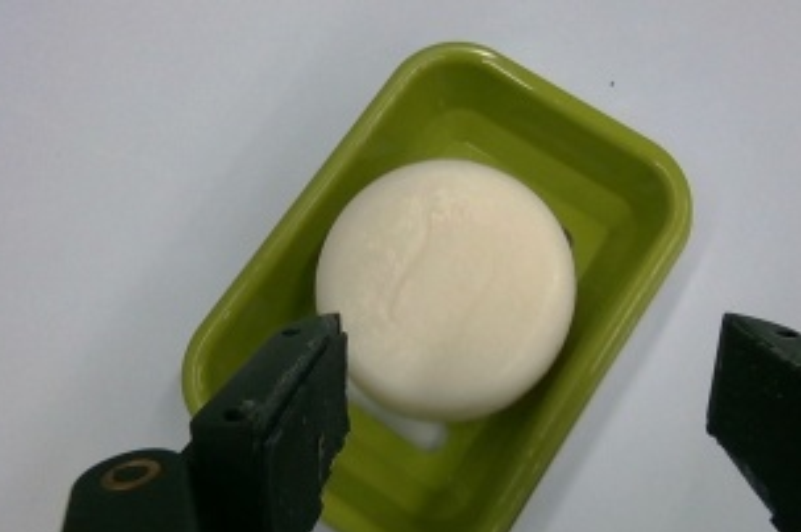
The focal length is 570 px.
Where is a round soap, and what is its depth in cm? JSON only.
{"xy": [446, 283], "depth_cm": 13.5}
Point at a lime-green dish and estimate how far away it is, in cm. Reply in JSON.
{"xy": [422, 506], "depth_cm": 15.7}
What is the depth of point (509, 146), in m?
0.182
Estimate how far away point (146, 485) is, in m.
0.063
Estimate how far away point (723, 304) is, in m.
0.185
